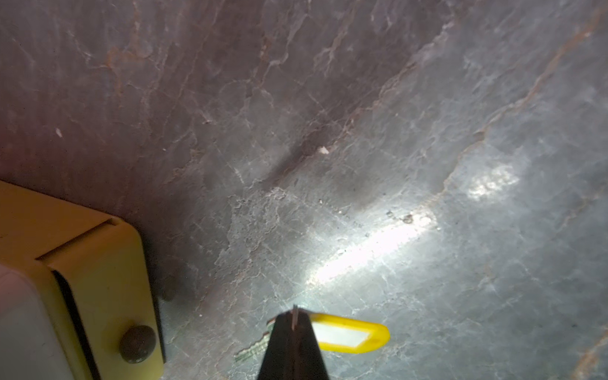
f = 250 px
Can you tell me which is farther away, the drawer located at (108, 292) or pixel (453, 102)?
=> drawer located at (108, 292)
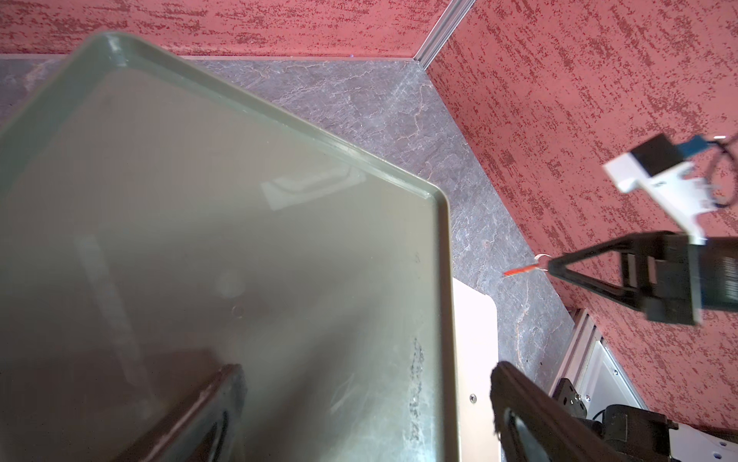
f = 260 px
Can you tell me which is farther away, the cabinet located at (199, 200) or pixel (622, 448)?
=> pixel (622, 448)
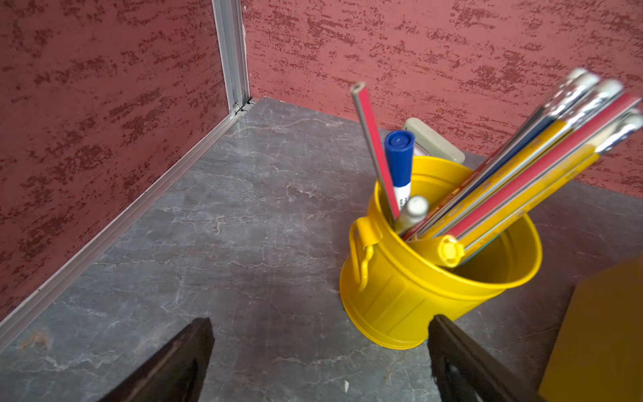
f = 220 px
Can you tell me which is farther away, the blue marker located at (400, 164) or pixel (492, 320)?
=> pixel (492, 320)
